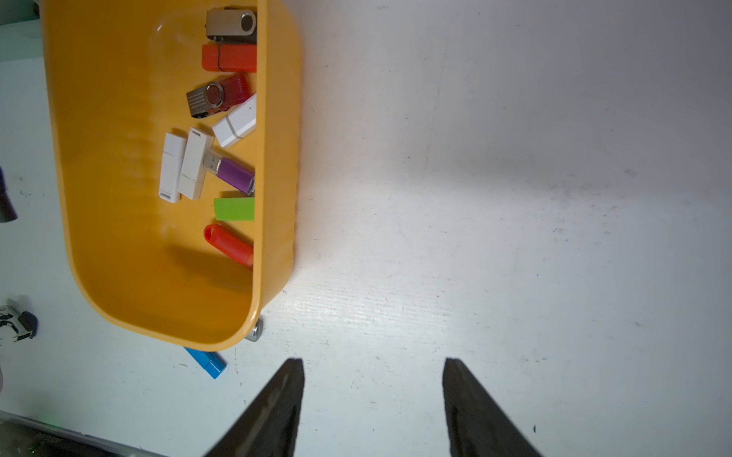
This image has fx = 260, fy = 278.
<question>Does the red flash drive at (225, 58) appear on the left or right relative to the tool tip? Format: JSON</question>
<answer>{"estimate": "left"}</answer>
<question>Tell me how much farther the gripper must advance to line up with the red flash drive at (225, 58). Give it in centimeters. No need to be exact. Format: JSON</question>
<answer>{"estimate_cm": 17}</answer>
